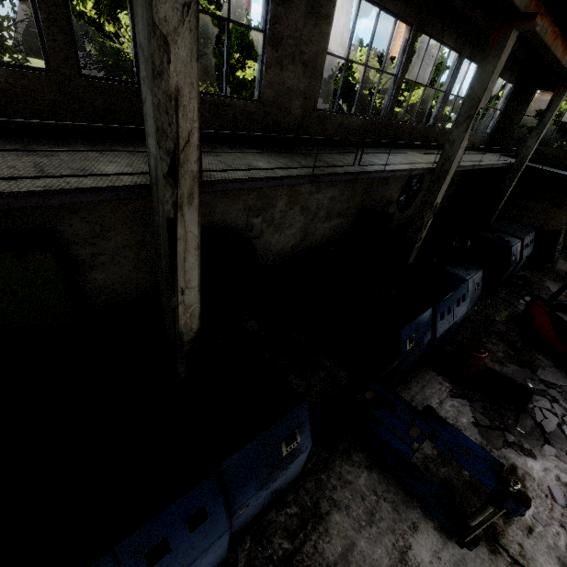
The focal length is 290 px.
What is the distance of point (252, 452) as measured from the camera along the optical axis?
366 centimetres

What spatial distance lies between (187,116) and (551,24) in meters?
11.9

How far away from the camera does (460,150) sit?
8.99 m

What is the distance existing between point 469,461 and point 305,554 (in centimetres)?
267

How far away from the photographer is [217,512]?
330 centimetres

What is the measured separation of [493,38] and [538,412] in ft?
30.9

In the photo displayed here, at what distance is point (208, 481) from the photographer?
3176 mm

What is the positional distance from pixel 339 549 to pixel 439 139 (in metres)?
16.1

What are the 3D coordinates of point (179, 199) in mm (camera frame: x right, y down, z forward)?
(-1348, -1086, 3853)

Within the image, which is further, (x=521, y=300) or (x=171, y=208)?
(x=521, y=300)

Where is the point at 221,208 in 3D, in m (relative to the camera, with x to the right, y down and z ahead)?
(-1.66, -2.03, 7.96)

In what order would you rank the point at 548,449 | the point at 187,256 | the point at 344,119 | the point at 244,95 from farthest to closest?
the point at 244,95
the point at 344,119
the point at 548,449
the point at 187,256

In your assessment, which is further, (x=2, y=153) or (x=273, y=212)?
(x=273, y=212)

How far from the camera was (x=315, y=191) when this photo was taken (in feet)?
33.2

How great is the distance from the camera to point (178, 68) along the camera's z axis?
123 inches

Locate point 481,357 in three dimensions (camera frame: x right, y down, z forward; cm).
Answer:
(467, 173, 683)

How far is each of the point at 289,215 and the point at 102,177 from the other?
6585 millimetres

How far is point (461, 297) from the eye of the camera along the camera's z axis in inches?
310

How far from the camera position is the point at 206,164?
5284 millimetres

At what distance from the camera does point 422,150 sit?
518 inches

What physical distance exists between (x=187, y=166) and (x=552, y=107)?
61.8 ft

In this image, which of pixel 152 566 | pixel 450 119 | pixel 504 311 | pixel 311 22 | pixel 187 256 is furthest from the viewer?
pixel 450 119

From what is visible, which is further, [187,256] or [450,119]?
[450,119]
